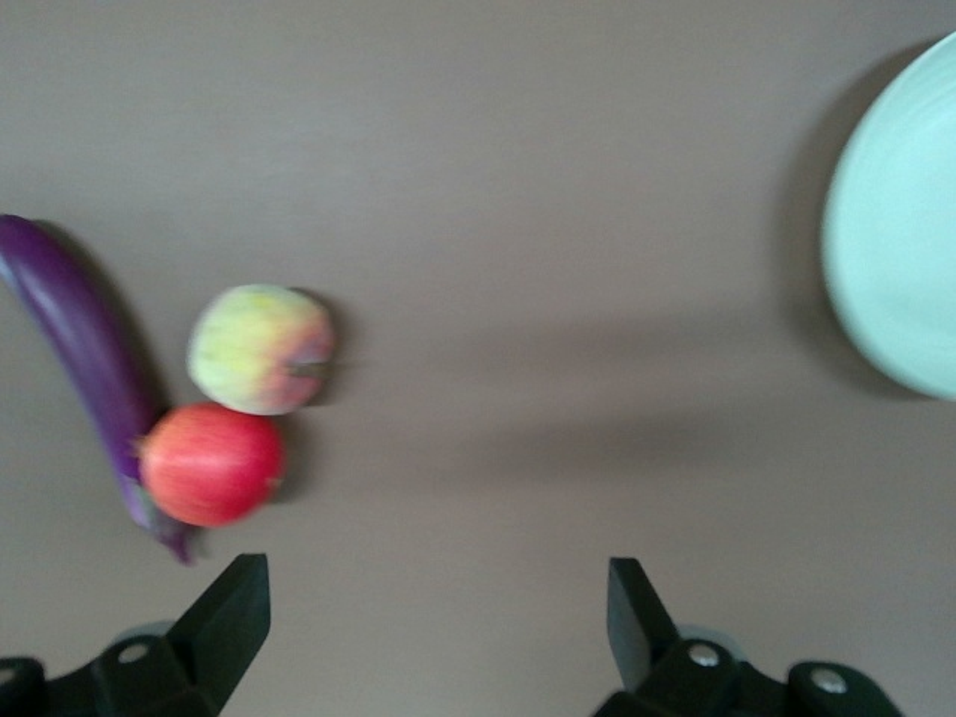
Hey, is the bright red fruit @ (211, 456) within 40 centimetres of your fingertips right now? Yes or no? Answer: Yes.
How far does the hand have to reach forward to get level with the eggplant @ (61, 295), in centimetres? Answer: The eggplant @ (61, 295): 19.7 centimetres.
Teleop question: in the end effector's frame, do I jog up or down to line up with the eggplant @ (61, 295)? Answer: For pointing at the eggplant @ (61, 295), the required vertical shift in the tool frame is up.
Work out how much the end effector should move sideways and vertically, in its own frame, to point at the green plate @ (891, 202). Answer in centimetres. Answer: The gripper should go 26.4 centimetres to the right and 13.4 centimetres up.
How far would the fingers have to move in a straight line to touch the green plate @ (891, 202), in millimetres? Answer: My estimate: 358 millimetres.
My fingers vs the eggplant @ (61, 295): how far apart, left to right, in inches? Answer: Close to 9.6 inches to the left.
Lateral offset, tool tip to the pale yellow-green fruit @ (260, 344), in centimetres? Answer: About 10.9 centimetres to the left, I think.
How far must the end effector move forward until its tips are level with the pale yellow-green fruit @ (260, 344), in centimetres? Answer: Around 16.0 centimetres to go.
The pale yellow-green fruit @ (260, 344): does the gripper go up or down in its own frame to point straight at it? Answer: The gripper should go up.
